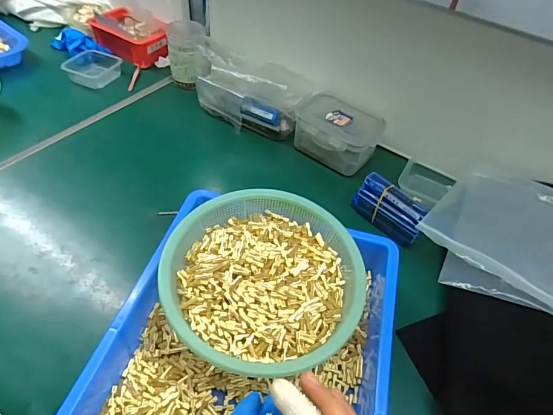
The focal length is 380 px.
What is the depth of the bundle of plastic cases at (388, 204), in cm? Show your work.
Opposite edges: (359, 187), (419, 233)
Actual span ≈ 9.9 cm
Apparent span = √((419 − 359)² + (233 − 187)²) = 76 px
Distance = focal length × actual span ÷ apparent span = 380 × 9.9 ÷ 76 = 49.5 cm
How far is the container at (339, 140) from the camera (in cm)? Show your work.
Opposite edges: (296, 111), (376, 147)
Actual span ≈ 13.7 cm
Apparent span = √((376 − 296)² + (147 − 111)²) = 88 px
Distance = focal length × actual span ÷ apparent span = 380 × 13.7 ÷ 88 = 59.2 cm
